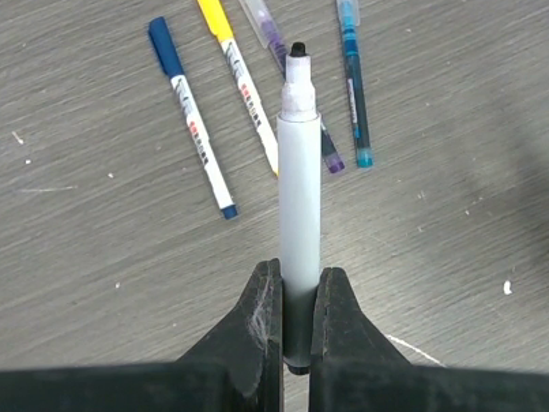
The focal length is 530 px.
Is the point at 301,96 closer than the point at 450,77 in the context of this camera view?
Yes

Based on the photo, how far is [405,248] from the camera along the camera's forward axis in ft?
1.159

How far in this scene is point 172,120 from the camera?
1.186ft

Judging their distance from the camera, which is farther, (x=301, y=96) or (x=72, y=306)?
(x=72, y=306)

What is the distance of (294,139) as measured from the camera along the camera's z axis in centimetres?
10.8

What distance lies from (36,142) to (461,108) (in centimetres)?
28.7

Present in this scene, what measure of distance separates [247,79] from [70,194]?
13.9 cm

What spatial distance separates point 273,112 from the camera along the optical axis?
361mm

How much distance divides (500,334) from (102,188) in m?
0.282

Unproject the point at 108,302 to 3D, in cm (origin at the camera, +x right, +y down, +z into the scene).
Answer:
(-10.9, 6.3, 35.5)

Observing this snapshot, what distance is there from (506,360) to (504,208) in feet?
0.336

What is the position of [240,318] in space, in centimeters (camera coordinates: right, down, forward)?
(-0.6, 2.1, 10.0)

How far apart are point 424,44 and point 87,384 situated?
0.366m

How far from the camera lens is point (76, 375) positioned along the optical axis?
0.124 ft

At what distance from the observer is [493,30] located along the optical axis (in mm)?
362

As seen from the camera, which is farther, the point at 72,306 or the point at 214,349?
the point at 72,306

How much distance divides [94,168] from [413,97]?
0.719ft

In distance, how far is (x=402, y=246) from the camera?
13.91 inches

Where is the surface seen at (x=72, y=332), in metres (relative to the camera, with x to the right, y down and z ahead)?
(-0.132, 0.082, 0.354)

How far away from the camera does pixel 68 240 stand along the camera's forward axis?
35.8cm

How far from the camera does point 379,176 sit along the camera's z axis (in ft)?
1.170
